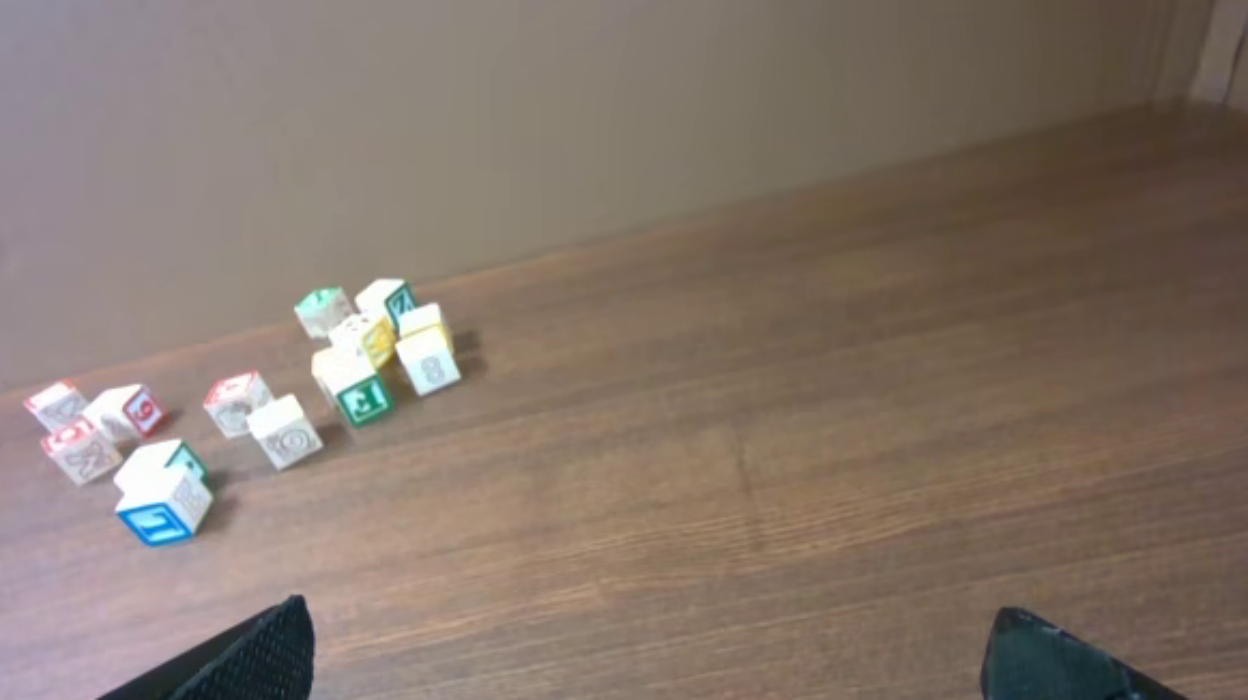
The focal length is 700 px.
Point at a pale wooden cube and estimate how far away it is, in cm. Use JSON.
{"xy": [80, 449], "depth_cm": 45.9}
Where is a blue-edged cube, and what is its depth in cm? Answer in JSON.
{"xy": [162, 507], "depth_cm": 38.3}
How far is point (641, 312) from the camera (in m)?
0.49
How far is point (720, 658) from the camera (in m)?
0.27
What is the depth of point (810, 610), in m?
0.28
